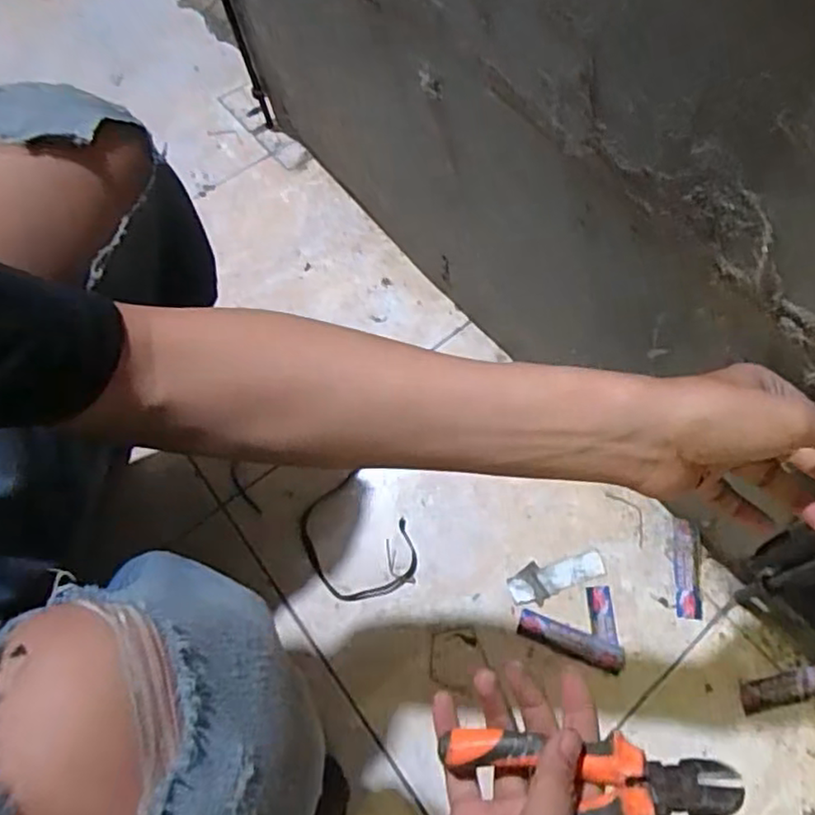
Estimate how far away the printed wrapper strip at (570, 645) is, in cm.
60.4
